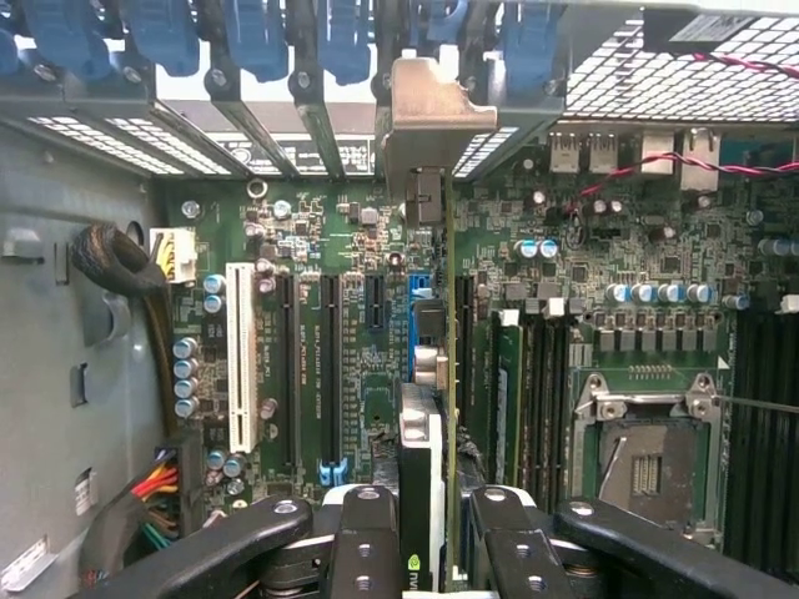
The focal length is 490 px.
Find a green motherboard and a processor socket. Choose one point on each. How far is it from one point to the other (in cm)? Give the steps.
Green motherboard: at (337, 238), depth ≈ 23.1 cm
Processor socket: at (643, 464), depth ≈ 24.5 cm
Offset across the image ≈ 18.8 cm
Depth offset = 24.5 - 23.1 = 1.4 cm
Distance = √(offset across the image² + depth offset²) = √(18.8² + 1.4²) = 18.9 cm
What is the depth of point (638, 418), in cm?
24.2
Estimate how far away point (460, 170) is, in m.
0.20
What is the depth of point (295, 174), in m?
0.22
